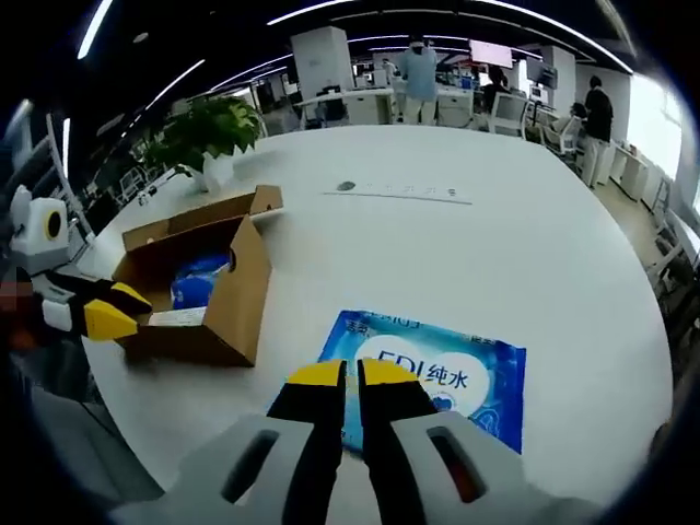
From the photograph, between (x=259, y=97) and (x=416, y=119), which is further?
(x=259, y=97)

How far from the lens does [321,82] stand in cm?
395.0

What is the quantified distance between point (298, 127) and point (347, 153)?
13.804 ft

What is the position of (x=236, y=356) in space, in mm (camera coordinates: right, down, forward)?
(-114, 96, 195)

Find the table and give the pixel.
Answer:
(569, 219)

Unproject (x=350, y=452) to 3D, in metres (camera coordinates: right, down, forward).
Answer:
(0.000, 0.163, 0.144)

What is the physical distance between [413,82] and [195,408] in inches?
107.86

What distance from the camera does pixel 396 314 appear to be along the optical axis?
23.9 centimetres

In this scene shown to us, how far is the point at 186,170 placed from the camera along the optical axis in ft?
1.76

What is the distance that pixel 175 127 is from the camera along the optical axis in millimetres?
392

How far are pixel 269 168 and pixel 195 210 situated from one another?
11.61 inches

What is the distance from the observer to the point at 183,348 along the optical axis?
19.1 centimetres

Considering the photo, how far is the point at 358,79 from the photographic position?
4.03 meters

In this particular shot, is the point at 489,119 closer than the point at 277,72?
Yes

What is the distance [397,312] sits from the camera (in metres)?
0.24

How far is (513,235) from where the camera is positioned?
11.61 inches

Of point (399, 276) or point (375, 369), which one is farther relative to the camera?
point (399, 276)

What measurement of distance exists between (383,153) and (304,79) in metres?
5.16
